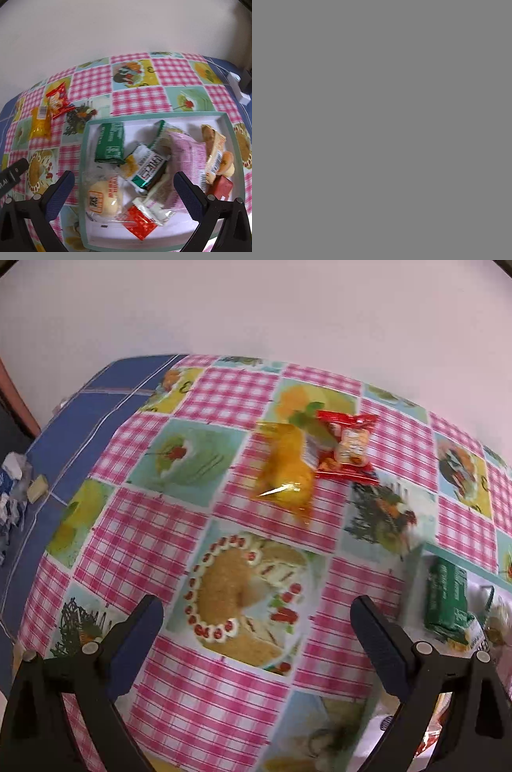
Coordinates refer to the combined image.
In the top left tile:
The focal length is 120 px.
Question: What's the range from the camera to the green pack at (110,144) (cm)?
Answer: It's 17.9cm away.

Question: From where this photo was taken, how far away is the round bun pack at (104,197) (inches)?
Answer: Roughly 5.1in.

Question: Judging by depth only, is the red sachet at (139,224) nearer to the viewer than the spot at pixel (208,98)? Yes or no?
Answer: Yes.

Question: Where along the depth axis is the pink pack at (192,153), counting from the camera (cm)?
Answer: The pink pack at (192,153) sits about 12.4cm away.

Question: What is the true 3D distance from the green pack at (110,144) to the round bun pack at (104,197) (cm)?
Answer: I'd say 7.9cm.

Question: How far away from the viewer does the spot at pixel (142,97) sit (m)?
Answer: Looks like 0.264m.

